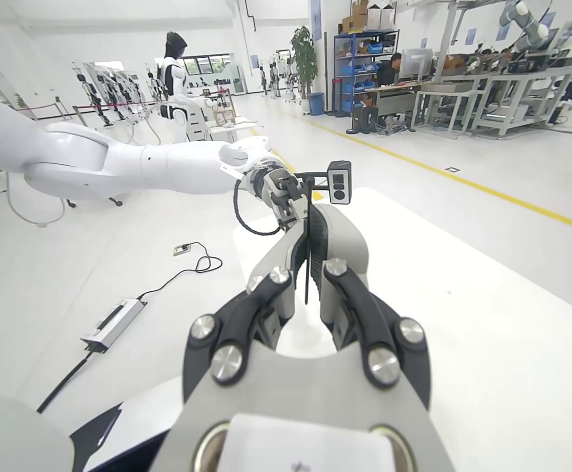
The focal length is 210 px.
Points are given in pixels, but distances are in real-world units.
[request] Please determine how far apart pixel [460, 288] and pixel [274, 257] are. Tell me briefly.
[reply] About 546 mm.
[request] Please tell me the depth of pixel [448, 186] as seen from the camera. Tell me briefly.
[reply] Depth: 1930 mm.
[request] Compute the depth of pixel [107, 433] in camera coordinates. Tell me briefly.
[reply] Approximately 661 mm.
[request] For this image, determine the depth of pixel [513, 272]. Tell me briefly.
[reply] 449 mm from the camera.
